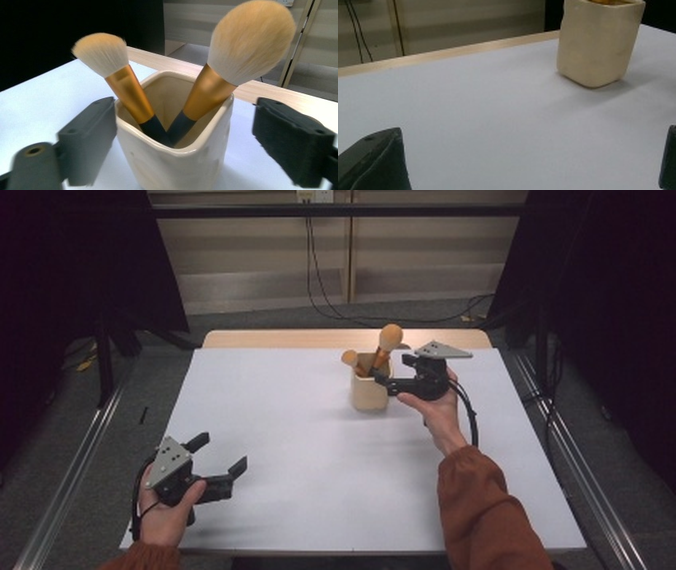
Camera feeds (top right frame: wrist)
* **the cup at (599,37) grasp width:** 0.097 metres.
